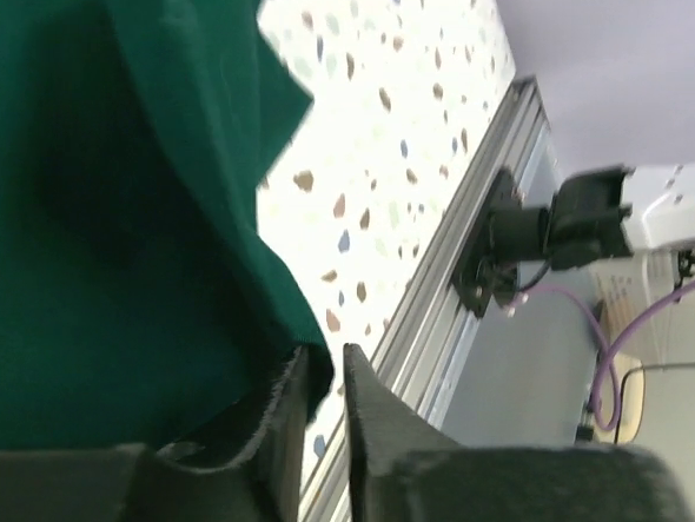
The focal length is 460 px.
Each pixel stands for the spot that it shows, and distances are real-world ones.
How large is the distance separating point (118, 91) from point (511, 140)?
54.9 cm

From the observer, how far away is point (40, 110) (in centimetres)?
16.2

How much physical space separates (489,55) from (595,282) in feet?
1.739

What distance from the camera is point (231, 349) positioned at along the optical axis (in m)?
0.191

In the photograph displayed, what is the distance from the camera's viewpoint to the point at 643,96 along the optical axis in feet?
2.055

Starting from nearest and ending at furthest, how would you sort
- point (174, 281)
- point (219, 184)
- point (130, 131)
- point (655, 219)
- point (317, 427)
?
point (219, 184)
point (130, 131)
point (174, 281)
point (317, 427)
point (655, 219)

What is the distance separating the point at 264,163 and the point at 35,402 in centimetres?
13.4

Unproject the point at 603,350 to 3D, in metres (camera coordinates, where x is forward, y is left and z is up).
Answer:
(0.903, -0.513, -0.180)

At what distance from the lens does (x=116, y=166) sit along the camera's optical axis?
0.174m

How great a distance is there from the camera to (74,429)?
0.170 metres

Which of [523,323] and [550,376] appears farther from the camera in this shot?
[550,376]

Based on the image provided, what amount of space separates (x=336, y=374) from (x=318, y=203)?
123 mm

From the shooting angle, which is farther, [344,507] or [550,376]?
[550,376]

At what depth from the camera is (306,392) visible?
0.126 metres

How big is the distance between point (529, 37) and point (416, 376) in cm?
50.7

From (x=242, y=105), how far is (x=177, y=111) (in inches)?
1.77

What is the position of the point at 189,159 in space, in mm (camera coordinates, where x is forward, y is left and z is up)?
(148, 51, 32)

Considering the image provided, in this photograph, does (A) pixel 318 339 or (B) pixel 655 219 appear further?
(B) pixel 655 219

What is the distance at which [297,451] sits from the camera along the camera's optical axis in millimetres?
102

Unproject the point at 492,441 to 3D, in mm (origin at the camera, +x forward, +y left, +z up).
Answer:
(526, -170, -211)

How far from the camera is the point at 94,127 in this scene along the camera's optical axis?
168mm

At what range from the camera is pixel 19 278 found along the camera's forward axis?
0.542 feet

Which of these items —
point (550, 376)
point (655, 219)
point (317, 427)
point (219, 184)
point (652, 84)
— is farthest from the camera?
point (550, 376)
